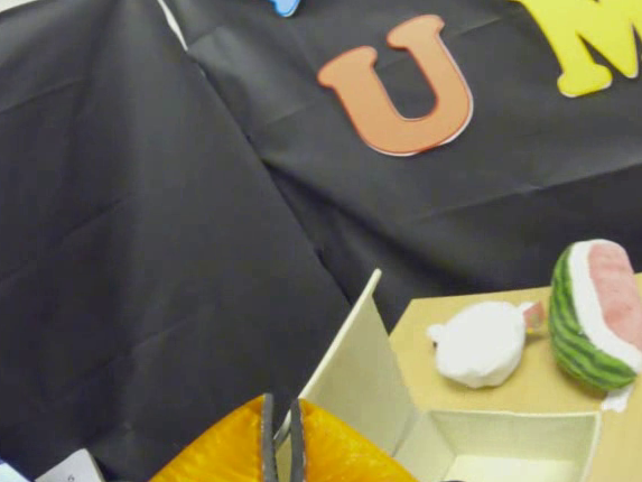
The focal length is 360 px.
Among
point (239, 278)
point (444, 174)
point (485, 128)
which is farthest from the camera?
point (239, 278)

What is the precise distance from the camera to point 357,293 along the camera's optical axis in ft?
3.595

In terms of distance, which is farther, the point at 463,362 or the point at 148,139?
the point at 148,139

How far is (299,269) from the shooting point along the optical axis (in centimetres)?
101.0

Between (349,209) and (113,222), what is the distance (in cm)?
59.9

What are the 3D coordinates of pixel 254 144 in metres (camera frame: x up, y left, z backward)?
(0.322, 0.188, -0.999)

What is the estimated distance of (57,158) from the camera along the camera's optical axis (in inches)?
27.20

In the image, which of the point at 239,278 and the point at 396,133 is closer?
the point at 396,133

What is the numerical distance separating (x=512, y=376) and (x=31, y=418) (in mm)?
1131

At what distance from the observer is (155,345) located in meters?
0.809

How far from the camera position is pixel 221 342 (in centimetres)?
89.2

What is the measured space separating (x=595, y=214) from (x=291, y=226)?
2.553ft

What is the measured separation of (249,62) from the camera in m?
0.864

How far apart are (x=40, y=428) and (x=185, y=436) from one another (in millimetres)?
435

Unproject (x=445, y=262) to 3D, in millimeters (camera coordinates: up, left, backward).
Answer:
(-62, -310, -863)

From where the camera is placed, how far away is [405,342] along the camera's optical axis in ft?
2.457

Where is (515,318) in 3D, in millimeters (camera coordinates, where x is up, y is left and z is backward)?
(-133, -295, -475)

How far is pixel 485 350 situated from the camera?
0.470m

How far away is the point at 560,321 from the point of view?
1.425 ft

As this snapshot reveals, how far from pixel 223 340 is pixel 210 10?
3.632 ft

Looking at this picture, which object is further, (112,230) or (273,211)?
(273,211)

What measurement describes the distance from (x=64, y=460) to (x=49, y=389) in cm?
30.3

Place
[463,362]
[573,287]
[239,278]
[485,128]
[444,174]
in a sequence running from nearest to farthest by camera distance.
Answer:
[573,287] < [463,362] < [485,128] < [444,174] < [239,278]
